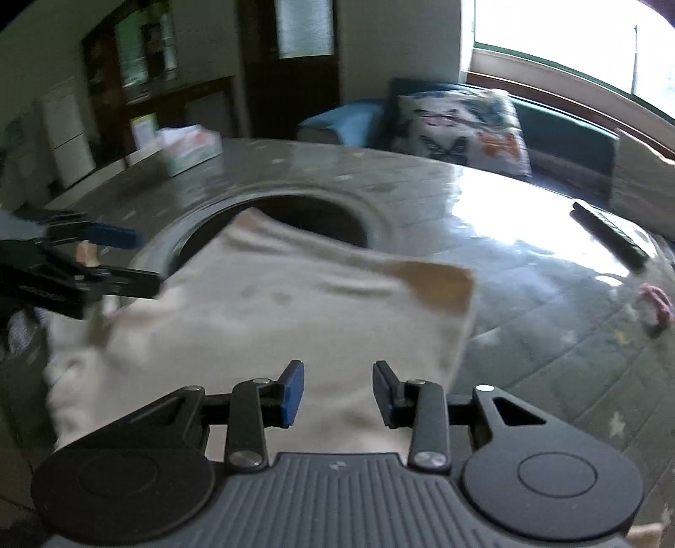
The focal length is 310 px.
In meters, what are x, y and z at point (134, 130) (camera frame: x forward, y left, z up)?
(3.046, 2.625, 2.098)

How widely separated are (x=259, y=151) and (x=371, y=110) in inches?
44.43

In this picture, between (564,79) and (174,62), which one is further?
(174,62)

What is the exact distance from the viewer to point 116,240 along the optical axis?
22.7 cm

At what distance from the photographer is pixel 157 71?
226.4cm

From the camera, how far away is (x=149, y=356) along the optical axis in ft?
0.704

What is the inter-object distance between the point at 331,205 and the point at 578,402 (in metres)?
0.346

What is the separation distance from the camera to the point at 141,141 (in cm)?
323.7

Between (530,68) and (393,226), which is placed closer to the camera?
(393,226)

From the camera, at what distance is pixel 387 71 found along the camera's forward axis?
156.2cm

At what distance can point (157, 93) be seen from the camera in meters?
2.065

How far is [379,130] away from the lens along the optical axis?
1511 millimetres

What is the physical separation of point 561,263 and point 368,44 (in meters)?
1.926

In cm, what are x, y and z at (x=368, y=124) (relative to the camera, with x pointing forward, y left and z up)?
(140.9, -16.0, 84.1)

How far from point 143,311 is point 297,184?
0.942ft

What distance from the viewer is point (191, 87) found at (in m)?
1.940

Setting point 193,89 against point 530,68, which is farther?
point 193,89

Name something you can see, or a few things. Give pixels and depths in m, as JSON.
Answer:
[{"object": "round table", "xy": [527, 269], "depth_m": 0.284}]
